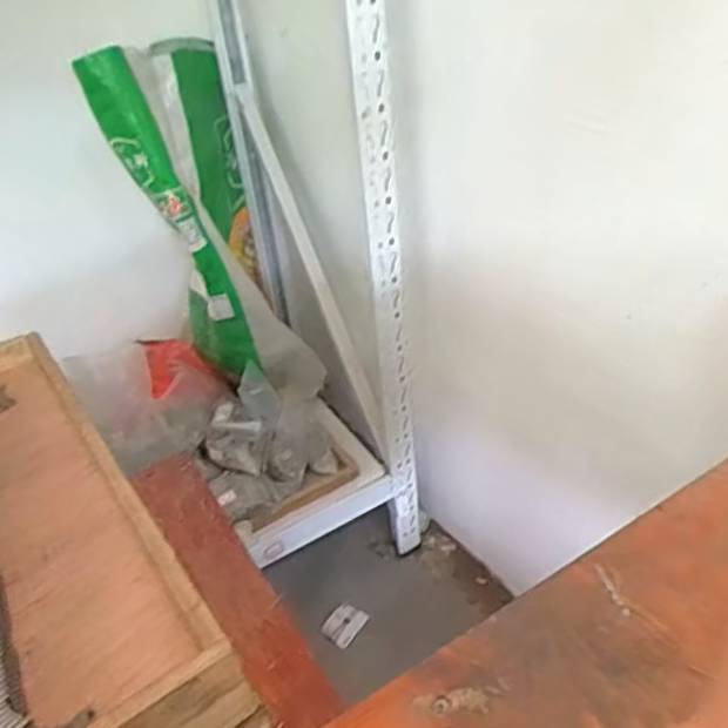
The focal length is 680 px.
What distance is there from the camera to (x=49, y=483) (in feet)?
1.512

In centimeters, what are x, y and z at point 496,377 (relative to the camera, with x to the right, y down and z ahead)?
(20.4, 2.1, 104.6)

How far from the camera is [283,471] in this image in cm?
119.0

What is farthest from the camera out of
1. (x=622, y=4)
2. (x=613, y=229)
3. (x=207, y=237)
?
(x=207, y=237)

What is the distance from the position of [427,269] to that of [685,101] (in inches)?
19.15

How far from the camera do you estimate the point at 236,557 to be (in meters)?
0.690

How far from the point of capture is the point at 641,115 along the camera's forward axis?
2.090 ft

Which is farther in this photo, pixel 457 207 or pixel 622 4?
pixel 457 207

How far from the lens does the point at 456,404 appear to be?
1.105 m

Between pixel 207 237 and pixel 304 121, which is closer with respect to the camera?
pixel 207 237

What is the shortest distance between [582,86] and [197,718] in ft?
2.125

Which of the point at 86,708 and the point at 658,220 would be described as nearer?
the point at 86,708

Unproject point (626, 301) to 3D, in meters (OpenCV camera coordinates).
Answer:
(0.284, -0.068, 0.731)

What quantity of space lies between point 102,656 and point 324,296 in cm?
90.7

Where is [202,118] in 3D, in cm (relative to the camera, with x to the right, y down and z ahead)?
(-28.1, -42.9, 117.8)

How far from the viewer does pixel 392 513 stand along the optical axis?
1223 mm

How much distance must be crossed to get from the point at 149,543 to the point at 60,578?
0.062 m

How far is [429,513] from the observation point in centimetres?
127.8

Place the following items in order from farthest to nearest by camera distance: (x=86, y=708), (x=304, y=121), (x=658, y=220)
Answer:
(x=304, y=121) → (x=658, y=220) → (x=86, y=708)

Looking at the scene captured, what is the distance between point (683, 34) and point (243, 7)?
836 millimetres

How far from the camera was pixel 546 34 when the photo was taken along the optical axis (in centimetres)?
68.7

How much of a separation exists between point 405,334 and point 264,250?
455 millimetres

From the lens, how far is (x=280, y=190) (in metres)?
1.187
